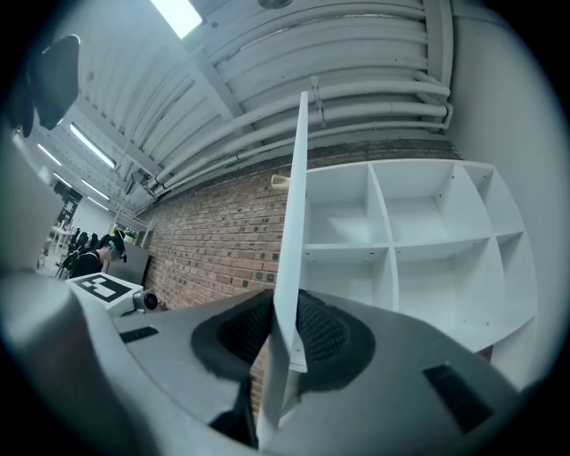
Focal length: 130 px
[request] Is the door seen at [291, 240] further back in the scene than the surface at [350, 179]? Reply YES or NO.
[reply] NO.
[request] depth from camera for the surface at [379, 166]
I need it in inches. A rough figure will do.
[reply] It's 16 inches away.
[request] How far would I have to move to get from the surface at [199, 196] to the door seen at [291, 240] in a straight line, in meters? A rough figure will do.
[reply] Somewhere around 1.70 meters.
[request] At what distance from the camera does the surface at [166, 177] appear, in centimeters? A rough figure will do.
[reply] That's 158 centimeters.
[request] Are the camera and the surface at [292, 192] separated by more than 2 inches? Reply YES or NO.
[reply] YES.
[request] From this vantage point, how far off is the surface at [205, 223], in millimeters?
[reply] About 1124 millimeters from the camera.
